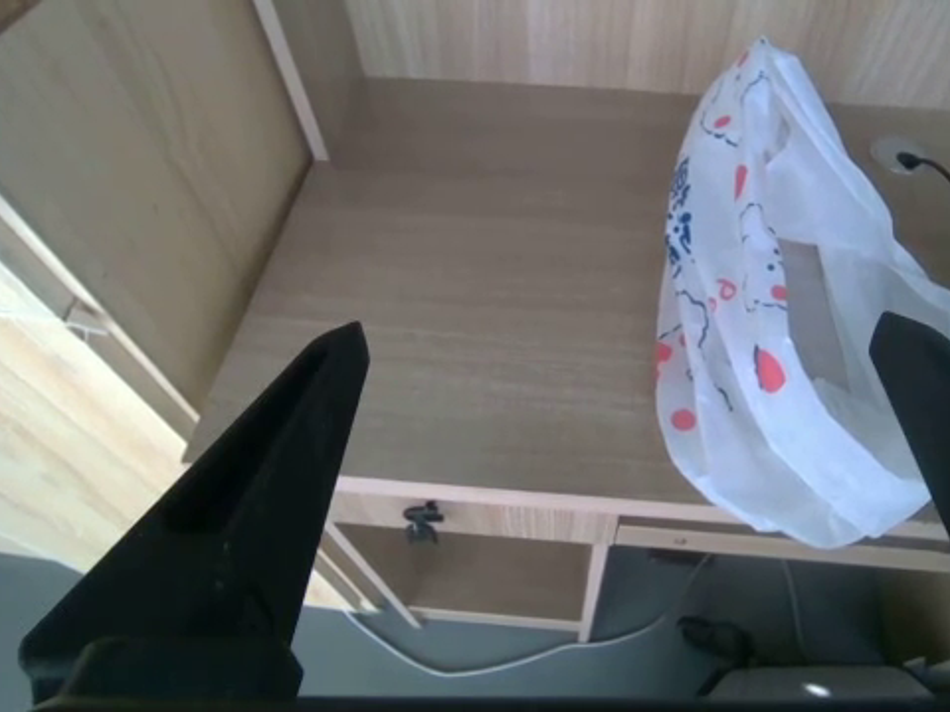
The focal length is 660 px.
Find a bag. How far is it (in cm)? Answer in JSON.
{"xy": [786, 444], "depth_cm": 38.2}
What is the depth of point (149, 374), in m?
0.457
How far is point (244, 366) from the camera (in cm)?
49.2
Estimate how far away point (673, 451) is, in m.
0.414
